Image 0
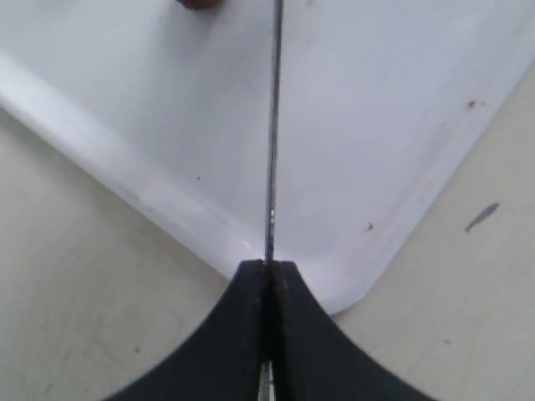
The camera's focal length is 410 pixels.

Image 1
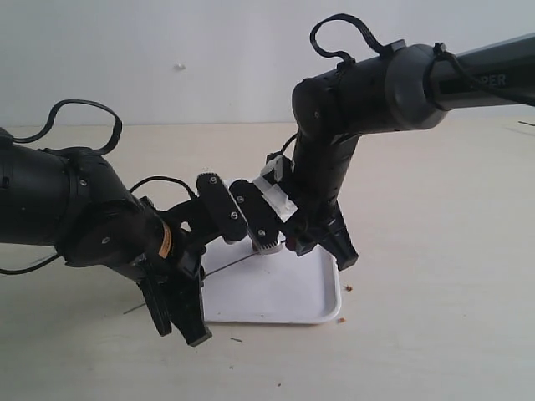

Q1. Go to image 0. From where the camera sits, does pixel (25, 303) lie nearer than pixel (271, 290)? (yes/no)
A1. no

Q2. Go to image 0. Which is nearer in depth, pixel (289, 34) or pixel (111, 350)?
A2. pixel (289, 34)

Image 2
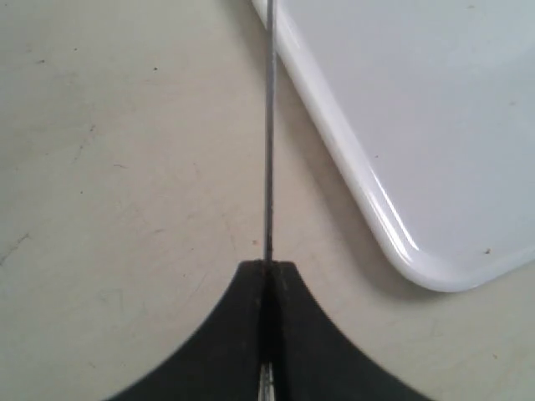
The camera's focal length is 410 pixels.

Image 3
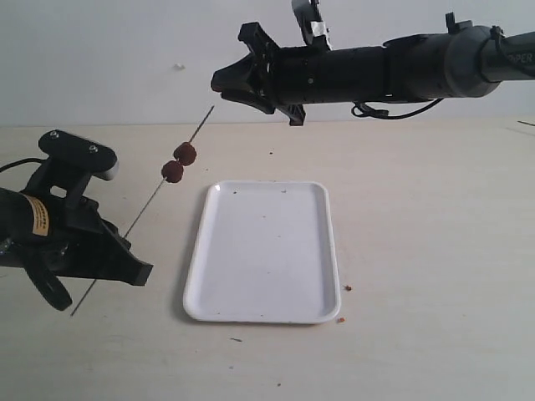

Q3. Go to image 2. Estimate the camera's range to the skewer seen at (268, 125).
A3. 23.9 centimeters

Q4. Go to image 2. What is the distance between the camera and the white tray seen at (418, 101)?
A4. 23.7 centimeters

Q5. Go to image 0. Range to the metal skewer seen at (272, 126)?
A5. 16.3 centimeters

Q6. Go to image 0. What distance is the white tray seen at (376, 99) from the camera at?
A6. 15.3 centimeters

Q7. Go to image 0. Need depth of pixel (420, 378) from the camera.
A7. 15.2 centimeters

